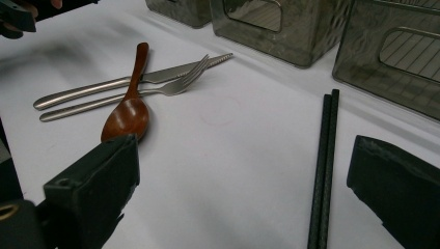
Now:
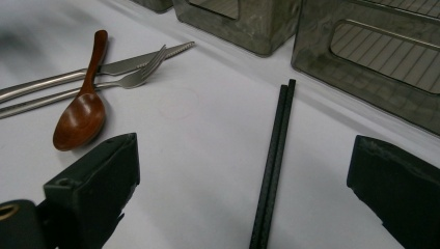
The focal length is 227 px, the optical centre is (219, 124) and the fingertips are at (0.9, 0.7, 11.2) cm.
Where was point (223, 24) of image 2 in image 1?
[262, 37]
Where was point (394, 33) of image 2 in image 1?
out of view
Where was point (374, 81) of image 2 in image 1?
[426, 89]
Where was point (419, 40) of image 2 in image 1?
out of view
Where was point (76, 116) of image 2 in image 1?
[122, 119]
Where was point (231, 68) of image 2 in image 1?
[271, 79]
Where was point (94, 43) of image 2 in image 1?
[137, 53]
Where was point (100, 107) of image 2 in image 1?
[144, 111]
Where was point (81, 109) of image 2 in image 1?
[127, 112]
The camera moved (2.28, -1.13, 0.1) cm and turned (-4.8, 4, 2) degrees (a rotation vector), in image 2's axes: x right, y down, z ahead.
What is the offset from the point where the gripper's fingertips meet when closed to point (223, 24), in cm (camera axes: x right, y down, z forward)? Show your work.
Match in image 1: (262, 37)
Lens distortion: small
Corrected for the turn = (262, 37) rotated by (4.8, -4, -2) degrees = (244, 14)
Disparity in x = 244 - 223 = 21 px
Pixels from centre = 244 - 219 = 25 px
Depth = (focal length · move right - pixels from centre · move ahead) / disparity = (227 · 2.28 - 25 · 0.1) / 21 = (517.56 - 2.5) / 21 = 515.06 / 21 = 24.5 cm
Right of the camera = (x - centre x) · depth / focal length = (223 - 219) · 24.5 / 227 = 0.4 cm
Down from the camera = (y - centre y) · depth / focal length = (24 - 124) · 24.5 / 227 = -10.8 cm
From the fingertips = (right, down, depth) - fingertips = (0.4, -10.8, 24.5) - (0.9, 0.7, 11.2) = (-0.5, -11.5, 13.3) cm
If I closed now, would that point be between the fingertips? no
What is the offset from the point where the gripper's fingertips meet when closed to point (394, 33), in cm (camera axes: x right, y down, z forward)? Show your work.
Match in image 1: out of view, so can't triangulate
Estimated depth ≈ 14.2 cm
Right of the camera ≈ 11.1 cm
Down from the camera ≈ -5.8 cm
From the fingertips = (right, down, depth) - fingertips = (11.1, -5.8, 14.2) - (0.9, 0.7, 11.2) = (10.2, -6.5, 3.0) cm
If I closed now, would that point be between the fingertips? no
